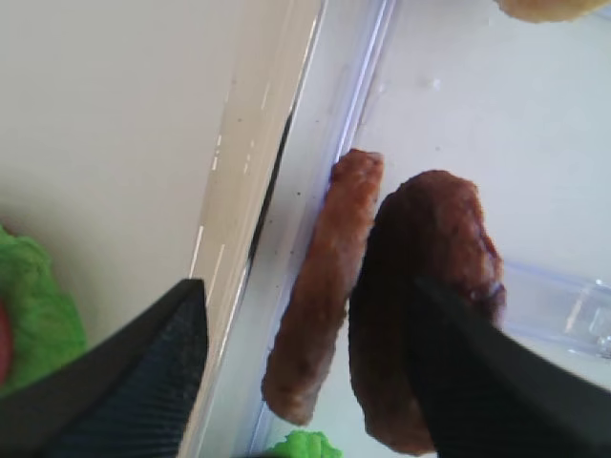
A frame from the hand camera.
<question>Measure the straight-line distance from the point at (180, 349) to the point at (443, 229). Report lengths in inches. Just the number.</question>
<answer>2.9</answer>
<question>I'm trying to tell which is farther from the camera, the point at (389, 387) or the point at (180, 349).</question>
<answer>point at (389, 387)</answer>
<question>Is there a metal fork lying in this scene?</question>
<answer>No, there isn't one.</answer>
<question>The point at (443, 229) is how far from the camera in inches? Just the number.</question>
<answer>5.0</answer>
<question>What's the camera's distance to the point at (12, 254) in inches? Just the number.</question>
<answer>6.9</answer>
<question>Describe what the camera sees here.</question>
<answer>Two brown, patty-like pieces stand on edge next to each other by the wall of a clear plastic container. Bright green, leafy-looking pieces show at the left and bottom, and part of a tan item is visible at the top right. Dark, blurry shapes, probably the gripper's fingers, cover the lower part of the view.</answer>
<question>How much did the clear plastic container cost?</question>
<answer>The photo can't tell me that.</answer>
